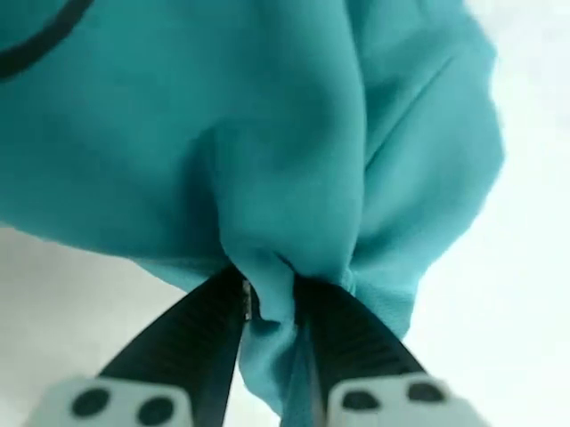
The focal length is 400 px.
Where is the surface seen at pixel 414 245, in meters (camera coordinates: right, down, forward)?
(0.037, 0.010, 0.125)

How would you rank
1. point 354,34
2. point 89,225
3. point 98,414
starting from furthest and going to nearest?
point 89,225 > point 354,34 > point 98,414

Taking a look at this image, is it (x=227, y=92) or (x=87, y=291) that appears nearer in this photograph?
(x=227, y=92)

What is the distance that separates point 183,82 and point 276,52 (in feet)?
0.09

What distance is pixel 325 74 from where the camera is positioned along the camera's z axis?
9.8 cm

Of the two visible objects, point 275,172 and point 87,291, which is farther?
point 87,291

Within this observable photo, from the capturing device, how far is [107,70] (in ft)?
0.34

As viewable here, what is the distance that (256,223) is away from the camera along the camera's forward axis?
0.11 metres

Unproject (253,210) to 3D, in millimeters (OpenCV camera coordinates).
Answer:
(-11, -1, 110)

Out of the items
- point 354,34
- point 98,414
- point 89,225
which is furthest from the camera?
point 89,225

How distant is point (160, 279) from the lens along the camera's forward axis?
0.419 feet

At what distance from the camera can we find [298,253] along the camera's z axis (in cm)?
11.6

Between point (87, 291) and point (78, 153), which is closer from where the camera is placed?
point (78, 153)

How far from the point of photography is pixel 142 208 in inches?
4.69

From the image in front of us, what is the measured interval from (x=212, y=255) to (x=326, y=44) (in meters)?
0.07

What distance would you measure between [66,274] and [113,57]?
70 millimetres

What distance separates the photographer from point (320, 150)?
0.343 ft

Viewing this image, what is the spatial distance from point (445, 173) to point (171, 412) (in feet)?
0.30

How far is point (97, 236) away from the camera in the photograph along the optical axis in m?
0.12

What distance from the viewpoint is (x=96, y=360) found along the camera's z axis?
0.15m

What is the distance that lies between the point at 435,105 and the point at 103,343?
5.27 inches

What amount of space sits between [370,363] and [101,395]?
0.05 m

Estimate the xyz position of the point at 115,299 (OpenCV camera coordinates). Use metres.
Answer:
(-0.059, 0.028, 0.133)
